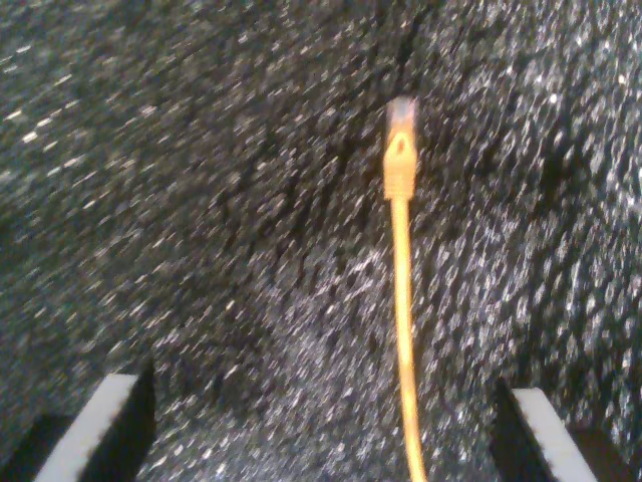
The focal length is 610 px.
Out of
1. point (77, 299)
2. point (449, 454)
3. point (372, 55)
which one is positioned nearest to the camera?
point (372, 55)

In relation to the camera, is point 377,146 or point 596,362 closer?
point 377,146

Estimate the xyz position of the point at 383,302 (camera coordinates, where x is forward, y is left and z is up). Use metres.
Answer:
(0.257, -0.023, -0.027)

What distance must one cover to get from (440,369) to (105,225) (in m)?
0.15

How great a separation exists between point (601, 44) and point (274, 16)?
124 mm

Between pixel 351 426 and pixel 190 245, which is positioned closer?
pixel 190 245

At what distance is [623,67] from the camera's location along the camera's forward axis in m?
0.23

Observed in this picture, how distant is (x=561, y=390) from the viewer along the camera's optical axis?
0.27m

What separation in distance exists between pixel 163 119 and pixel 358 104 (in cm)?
7.6

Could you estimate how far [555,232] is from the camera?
25.1 cm

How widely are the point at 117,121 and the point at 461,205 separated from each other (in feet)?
0.46

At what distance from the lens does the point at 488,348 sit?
0.864 feet

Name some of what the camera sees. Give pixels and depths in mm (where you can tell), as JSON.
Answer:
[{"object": "brittle plug", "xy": [400, 125], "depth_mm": 235}, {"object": "cable", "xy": [401, 302]}]

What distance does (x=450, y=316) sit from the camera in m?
0.26

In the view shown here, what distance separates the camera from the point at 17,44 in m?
0.23

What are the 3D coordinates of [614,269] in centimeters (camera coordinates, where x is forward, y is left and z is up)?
(25.6, -11.9, -1.3)

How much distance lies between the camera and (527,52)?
0.23 meters

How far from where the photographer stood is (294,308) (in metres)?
0.26
